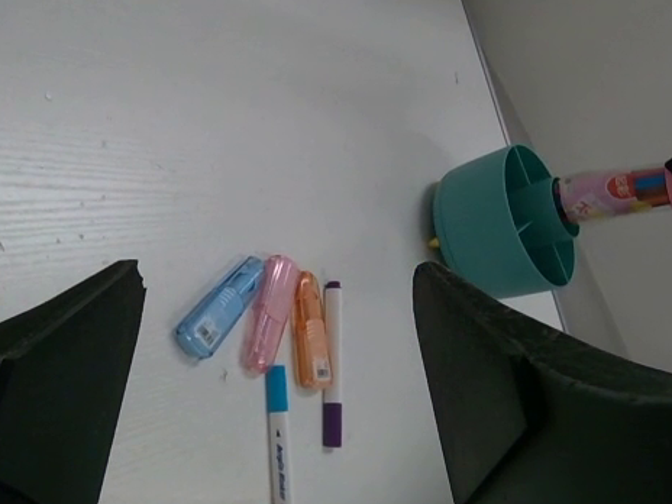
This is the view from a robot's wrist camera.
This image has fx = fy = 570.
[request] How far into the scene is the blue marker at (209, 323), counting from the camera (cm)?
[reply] 34.7
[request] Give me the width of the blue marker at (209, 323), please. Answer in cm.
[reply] 2.5
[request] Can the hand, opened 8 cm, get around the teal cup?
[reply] No
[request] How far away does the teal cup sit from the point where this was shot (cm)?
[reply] 51.0
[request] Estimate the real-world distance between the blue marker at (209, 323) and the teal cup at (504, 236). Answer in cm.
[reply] 29.5
